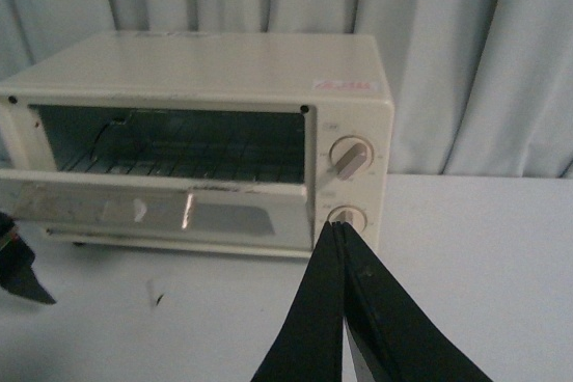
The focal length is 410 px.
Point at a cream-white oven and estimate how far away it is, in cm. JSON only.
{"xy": [167, 140], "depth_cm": 59.0}
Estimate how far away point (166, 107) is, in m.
0.35
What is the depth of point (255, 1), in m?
0.50
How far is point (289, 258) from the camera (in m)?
0.46
